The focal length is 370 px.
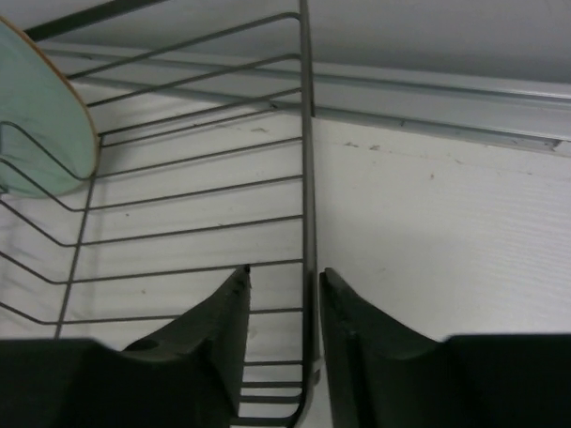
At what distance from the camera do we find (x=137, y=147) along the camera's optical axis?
1.036 ft

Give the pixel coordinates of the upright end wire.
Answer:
(306, 130)

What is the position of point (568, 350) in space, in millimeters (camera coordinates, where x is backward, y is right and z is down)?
(-32, 26, 12)

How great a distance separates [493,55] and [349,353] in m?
0.246

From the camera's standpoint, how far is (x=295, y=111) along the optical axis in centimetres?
27.8

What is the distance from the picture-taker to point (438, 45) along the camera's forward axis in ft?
0.830

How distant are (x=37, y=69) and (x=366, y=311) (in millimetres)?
278

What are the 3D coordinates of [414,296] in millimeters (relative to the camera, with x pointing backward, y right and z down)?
(-210, 74, 47)

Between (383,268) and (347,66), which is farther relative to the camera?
(347,66)

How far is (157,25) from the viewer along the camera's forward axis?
37.1 centimetres

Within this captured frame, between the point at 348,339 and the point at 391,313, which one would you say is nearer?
the point at 348,339

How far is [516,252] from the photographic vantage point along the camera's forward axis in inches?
7.83

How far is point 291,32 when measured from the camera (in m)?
0.301

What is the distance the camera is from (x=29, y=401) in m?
0.030

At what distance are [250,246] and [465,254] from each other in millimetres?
134

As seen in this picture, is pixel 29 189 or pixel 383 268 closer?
pixel 383 268

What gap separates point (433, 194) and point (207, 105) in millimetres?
195

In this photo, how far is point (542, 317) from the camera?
0.187 meters
